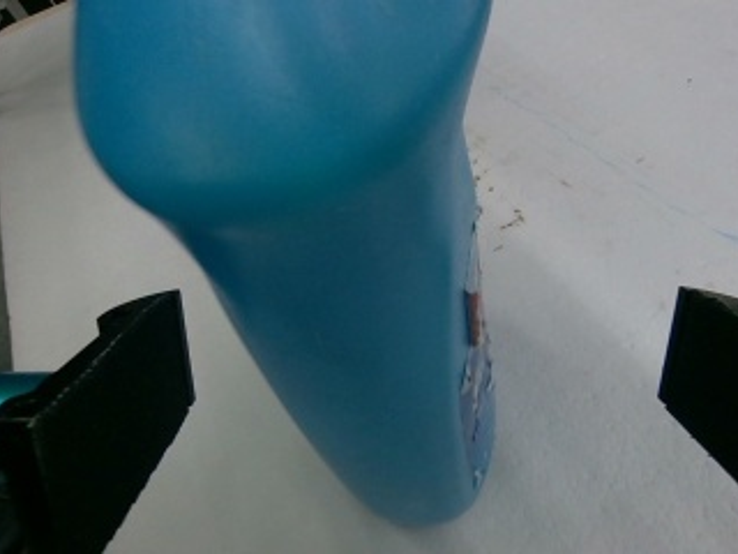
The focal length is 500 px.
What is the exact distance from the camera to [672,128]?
0.256m

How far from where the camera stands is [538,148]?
266 millimetres

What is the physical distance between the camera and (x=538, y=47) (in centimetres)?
32.0

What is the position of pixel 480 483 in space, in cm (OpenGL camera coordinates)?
(3.7, -6.9, -16.7)

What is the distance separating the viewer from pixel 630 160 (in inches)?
9.82

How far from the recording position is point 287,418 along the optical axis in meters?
0.203

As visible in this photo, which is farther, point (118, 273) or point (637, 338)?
point (118, 273)

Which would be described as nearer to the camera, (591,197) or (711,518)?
(711,518)

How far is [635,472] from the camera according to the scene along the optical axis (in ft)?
0.550

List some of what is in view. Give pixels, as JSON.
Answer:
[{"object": "bottle", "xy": [344, 231]}]

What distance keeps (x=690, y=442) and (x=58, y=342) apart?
27.9cm

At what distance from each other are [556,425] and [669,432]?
1.47 inches

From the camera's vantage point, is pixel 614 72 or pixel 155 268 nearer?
pixel 155 268

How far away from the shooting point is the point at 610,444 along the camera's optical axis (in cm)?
17.4

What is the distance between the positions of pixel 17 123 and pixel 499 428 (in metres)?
0.426

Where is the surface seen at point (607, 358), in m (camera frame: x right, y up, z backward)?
(0.092, -0.032, -0.192)

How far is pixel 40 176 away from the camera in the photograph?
0.343 meters

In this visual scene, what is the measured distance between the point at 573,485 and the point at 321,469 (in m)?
0.089
